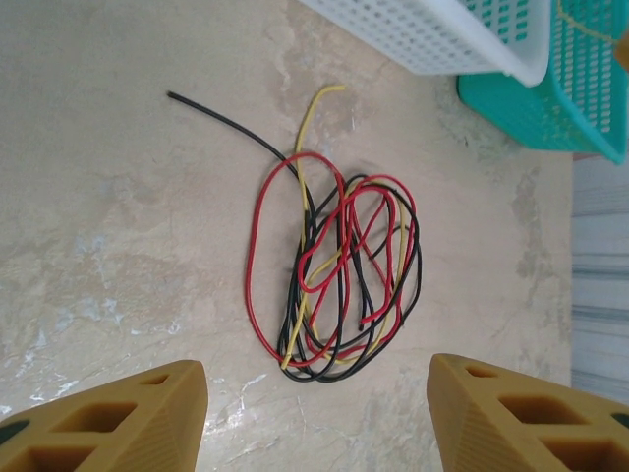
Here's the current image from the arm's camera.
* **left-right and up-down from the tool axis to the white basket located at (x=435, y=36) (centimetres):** 9 right, 8 up
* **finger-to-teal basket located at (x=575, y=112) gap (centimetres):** 39
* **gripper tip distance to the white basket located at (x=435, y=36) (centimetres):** 26
